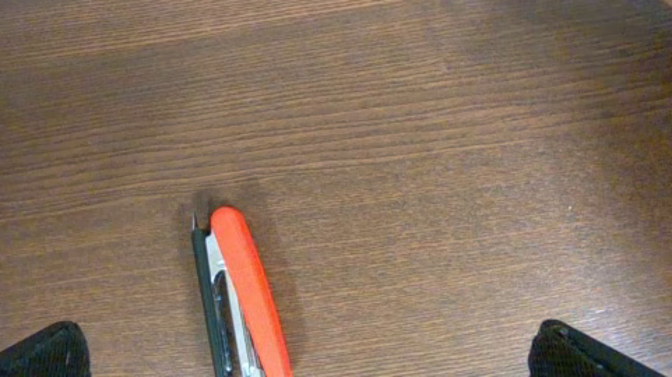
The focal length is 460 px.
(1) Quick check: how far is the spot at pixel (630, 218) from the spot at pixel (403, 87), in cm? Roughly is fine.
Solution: Roughly 15 centimetres.
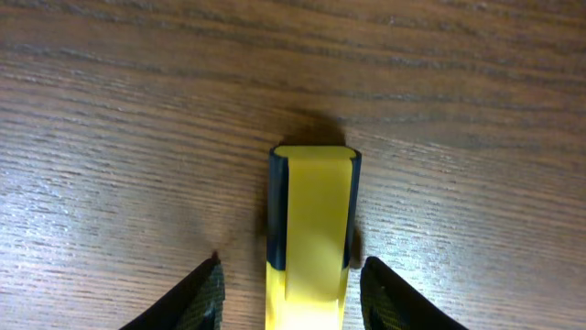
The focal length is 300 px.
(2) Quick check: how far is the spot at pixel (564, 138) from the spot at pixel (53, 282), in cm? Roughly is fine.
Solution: Roughly 17 centimetres.
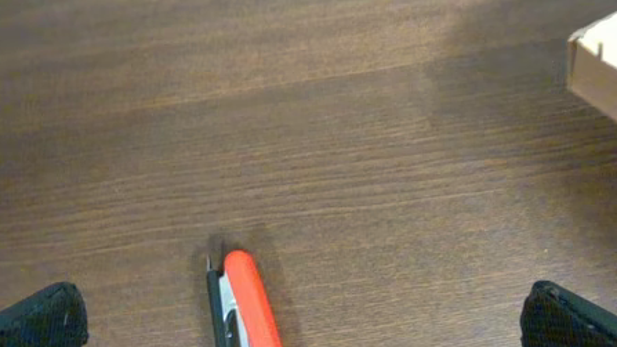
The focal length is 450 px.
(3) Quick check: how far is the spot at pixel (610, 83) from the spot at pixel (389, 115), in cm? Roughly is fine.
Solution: Roughly 14 centimetres.
